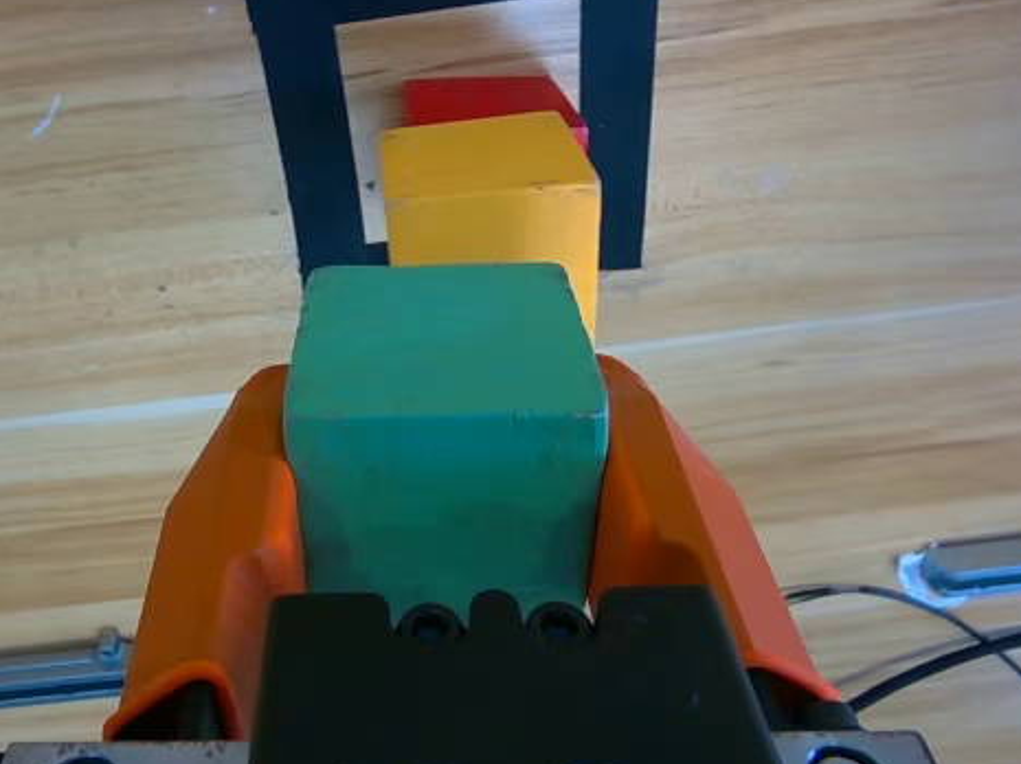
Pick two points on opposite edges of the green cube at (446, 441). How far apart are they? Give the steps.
Real size: about 4.0 cm
Endpoints: (286, 444), (609, 438)
Size in the image = sqrt((609 - 286)^2 + (444 - 438)^2) = 323 px
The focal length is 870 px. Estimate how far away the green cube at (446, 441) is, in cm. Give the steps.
Depth = focal length * real size / size in the image = 870 * 4.0 / 323 = 10.8 cm
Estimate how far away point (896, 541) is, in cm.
33.6
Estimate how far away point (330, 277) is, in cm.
13.6
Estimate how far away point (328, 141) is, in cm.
23.5
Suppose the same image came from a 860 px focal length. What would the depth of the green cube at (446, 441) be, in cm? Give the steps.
Depth = focal length * real size / size in the image = 860 * 4.0 / 323 = 10.7 cm
